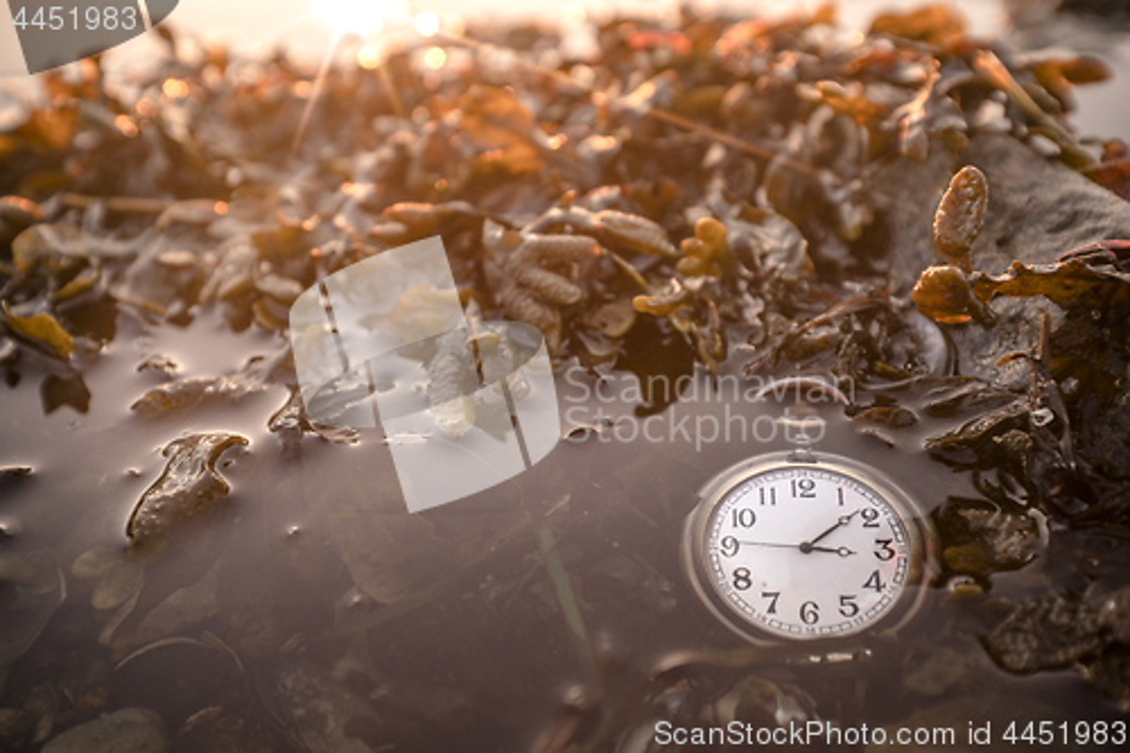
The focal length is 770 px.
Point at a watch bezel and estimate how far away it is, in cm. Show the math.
Position in the image: (823, 462)
Edge pixels: (683, 537), (936, 550)
Span in the image = √((936 - 683)² + (550 - 537)²) = 253 px
True span ≈ 4.7 cm
Depth = focal length × true span / span in the image = 770 × 4.7 / 253 = 14.3 cm
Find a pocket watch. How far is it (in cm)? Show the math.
Position in the image: (807, 548)
Edge pixels: (683, 539), (932, 557)
Span in the image = √((932 - 683)² + (557 - 539)²) = 250 px
True span ≈ 4.6 cm
Depth = focal length × true span / span in the image = 770 × 4.6 / 250 = 14.2 cm
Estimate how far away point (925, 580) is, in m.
0.14
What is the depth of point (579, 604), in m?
0.15
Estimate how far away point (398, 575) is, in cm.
15.3
